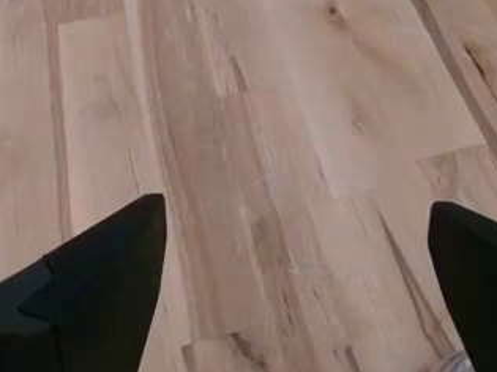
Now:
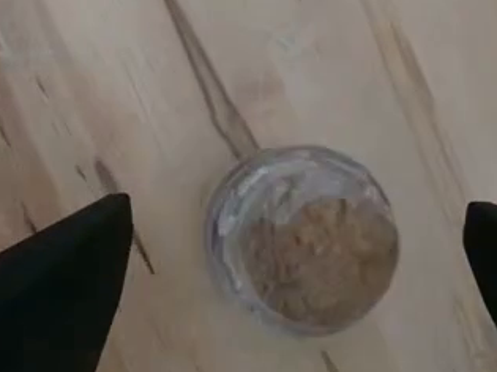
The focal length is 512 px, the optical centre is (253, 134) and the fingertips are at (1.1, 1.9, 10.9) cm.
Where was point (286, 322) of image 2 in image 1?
out of view
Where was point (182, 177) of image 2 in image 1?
[400, 364]
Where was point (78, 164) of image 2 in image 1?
[334, 347]
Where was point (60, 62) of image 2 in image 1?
[327, 279]
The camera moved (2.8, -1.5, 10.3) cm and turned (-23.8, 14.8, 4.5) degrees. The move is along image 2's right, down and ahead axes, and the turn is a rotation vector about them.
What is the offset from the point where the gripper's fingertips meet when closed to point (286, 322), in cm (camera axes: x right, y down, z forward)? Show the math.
In image 1: out of view, so can't triangulate
Estimated depth ~ 9.7 cm
Right of the camera = (x - centre x) * depth / focal length = (286 - 253) * 9.7 / 512 = 0.6 cm
Down from the camera = (y - centre y) * depth / focal length = (322 - 134) * 9.7 / 512 = 3.6 cm
From the fingertips = (right, down, depth) - fingertips = (0.6, 3.6, 9.7) - (1.1, 1.9, 10.9) = (-0.5, 1.7, -1.2) cm
Would closing now pinch that exact spot? maybe
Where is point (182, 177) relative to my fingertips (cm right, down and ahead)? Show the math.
In image 1: (400, 364)
Lens distortion: small
With the camera's turn undone = (400, 364) rotated by (23.8, -14.8, -4.5) degrees = (264, 127)
Shift in x = 264 - 182 = 82 px
Pixels from centre = 264 - 253 = 11 px
Depth = (focal length * move right - pixels from centre * move ahead) / shift = (512 * 2.8 - 11 * 10.3) / 82 = (1433.6 - 113.3) / 82 = 1320.3 / 82 = 16.1 cm
Right of the camera = (x - centre x) * depth / focal length = (182 - 253) * 16.1 / 512 = -2.2 cm
Down from the camera = (y - centre y) * depth / focal length = (177 - 134) * 16.1 / 512 = 1.4 cm
From the fingertips = (right, down, depth) - fingertips = (-2.2, 1.4, 16.1) - (1.1, 1.9, 10.9) = (-3.3, -0.5, 5.2) cm
Would closing now pinch that exact spot? no
